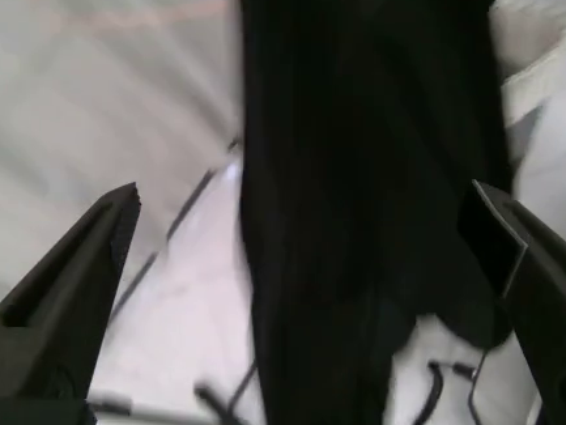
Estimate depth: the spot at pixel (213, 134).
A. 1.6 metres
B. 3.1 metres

A

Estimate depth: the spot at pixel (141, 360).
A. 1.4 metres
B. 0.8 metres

A

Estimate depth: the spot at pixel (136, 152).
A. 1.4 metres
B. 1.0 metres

A

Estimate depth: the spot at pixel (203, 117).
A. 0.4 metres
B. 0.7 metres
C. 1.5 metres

C

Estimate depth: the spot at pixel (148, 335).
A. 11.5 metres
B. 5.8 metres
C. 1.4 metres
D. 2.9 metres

C

